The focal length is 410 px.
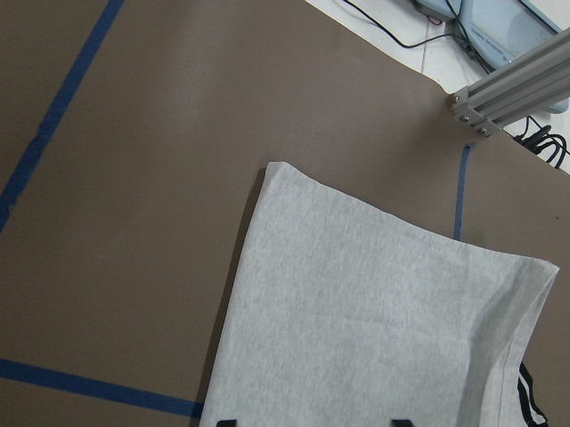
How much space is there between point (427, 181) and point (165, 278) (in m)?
0.301

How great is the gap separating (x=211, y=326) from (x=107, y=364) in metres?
0.074

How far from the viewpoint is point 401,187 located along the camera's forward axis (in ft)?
1.432

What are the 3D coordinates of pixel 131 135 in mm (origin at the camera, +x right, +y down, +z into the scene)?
(-117, -61, 315)

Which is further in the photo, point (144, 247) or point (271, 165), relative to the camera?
point (271, 165)

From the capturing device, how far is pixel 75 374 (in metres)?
0.261

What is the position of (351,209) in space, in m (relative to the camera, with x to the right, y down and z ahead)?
(0.062, -0.006, 0.393)

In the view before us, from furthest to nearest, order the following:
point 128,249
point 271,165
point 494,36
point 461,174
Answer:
1. point 494,36
2. point 461,174
3. point 271,165
4. point 128,249

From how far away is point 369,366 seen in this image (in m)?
0.363

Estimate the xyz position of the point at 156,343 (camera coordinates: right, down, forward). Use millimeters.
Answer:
(-89, 89, 287)

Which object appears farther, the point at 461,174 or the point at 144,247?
the point at 461,174

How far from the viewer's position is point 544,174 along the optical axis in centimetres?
57.4

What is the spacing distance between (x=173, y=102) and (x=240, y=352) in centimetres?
20.5

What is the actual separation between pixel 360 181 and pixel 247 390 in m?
0.221

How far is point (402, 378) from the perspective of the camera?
0.377 meters

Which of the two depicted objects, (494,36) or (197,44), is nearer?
(197,44)

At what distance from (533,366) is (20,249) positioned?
514mm

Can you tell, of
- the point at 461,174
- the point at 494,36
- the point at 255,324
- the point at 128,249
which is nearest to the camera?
the point at 128,249

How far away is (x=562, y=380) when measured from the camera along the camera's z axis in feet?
1.581

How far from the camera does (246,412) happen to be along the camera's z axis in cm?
30.0

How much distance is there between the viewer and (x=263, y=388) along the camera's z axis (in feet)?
1.024

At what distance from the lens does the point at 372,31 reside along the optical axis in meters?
0.638

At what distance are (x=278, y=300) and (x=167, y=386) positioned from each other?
10.3 cm
